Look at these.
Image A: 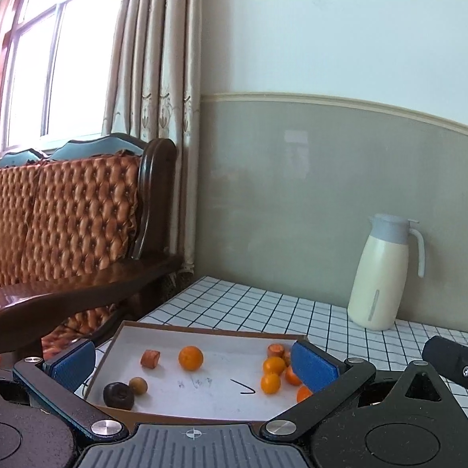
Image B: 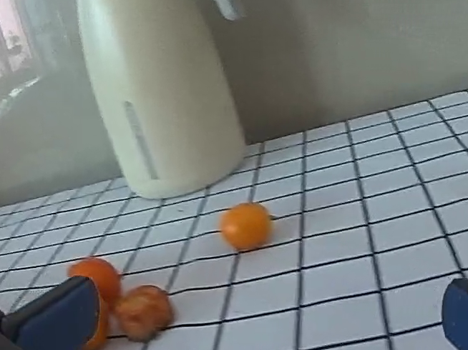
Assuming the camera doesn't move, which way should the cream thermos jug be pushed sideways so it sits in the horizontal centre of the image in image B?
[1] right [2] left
1
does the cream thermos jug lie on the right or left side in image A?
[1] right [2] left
1
